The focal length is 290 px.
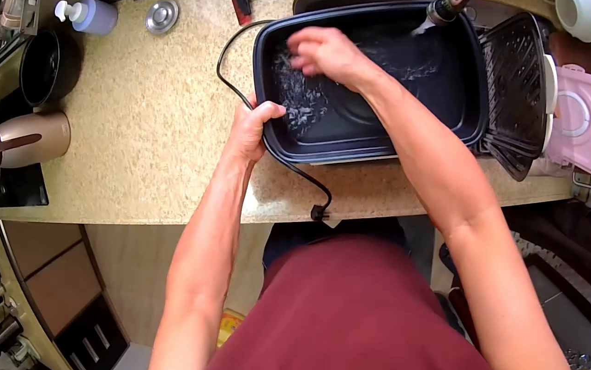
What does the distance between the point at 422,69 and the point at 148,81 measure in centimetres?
55.9

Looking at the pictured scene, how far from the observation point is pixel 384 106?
33.9cm

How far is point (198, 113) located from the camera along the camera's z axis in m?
0.563

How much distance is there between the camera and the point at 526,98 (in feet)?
1.066

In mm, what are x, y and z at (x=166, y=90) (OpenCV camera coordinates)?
(-280, -206, 553)

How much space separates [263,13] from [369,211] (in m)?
0.463

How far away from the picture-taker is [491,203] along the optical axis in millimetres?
261

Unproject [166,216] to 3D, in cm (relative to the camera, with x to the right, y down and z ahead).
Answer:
(-31.0, 7.6, 63.6)

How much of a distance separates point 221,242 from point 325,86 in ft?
0.972

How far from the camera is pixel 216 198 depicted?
0.402 m

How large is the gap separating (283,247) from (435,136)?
452 mm

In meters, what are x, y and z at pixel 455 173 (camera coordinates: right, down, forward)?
(0.176, -0.013, 0.279)

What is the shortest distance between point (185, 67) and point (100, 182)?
382 mm

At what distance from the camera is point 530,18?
24.9 centimetres

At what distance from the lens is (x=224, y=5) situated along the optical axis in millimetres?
495

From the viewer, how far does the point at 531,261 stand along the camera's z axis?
1.420 metres

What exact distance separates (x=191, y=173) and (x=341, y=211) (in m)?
0.334

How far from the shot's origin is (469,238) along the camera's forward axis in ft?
0.855
